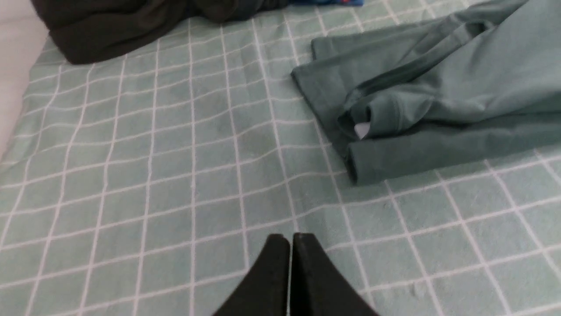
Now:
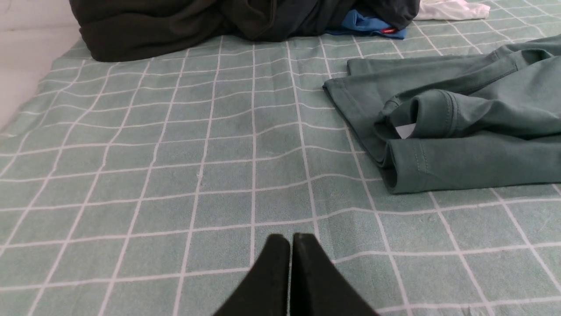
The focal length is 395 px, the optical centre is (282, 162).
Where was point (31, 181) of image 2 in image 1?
[45, 210]
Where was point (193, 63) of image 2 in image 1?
[167, 57]
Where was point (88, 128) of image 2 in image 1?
[83, 146]
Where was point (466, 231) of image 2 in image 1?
[414, 215]
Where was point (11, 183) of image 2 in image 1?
[30, 212]
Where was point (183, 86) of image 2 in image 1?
[161, 87]
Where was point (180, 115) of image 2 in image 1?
[165, 121]
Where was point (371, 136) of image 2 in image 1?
[335, 129]
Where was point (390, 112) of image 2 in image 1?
[350, 106]
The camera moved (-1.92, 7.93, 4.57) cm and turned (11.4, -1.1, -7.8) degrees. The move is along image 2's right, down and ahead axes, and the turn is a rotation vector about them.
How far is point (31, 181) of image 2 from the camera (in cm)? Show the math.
Match in image 1: (45, 210)
Lens distortion: small
With the camera's turn undone = (45, 210) rotated by (-11.4, 1.1, 7.8) degrees = (37, 258)
Parallax in y = 258 - 181 = 77 px
Pixels from centre = 258 - 162 = 96 px
Depth = (focal length * move down - pixels from centre * move ahead) / parallax = (395 * 7.93 - 96 * 4.57) / 77 = (3132.35 - 438.72) / 77 = 2693.63 / 77 = 35.0 cm
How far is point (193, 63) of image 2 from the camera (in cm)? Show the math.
Match in image 1: (167, 57)
Lens distortion: small
With the camera's turn undone = (167, 57) rotated by (-11.4, 1.1, 7.8) degrees = (189, 125)
Parallax in y = 125 - 63 = 62 px
Pixels from centre = 125 - 162 = -37 px
Depth = (focal length * move down - pixels from centre * move ahead) / parallax = (395 * 7.93 - (-37) * 4.57) / 62 = (3132.35 - (-169.09)) / 62 = 3301.44 / 62 = 53.2 cm
